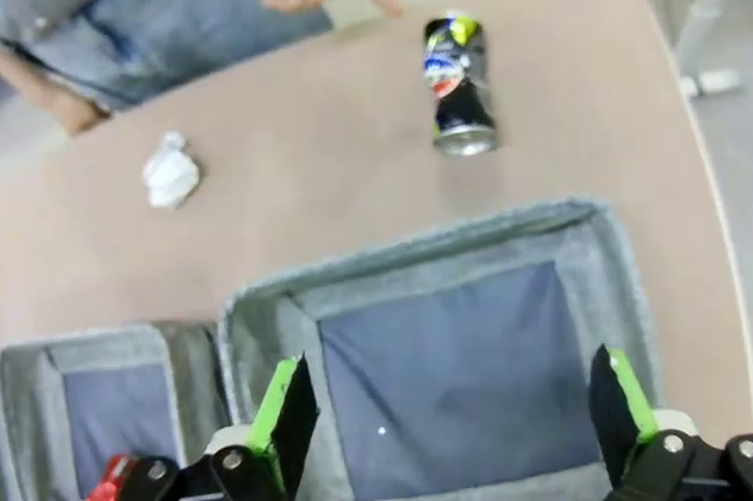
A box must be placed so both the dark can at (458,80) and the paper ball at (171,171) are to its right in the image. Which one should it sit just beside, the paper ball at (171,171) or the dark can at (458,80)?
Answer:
the paper ball
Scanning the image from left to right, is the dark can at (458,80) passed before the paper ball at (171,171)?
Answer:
no
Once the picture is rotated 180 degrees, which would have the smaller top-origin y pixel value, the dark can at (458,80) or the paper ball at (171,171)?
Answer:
the paper ball
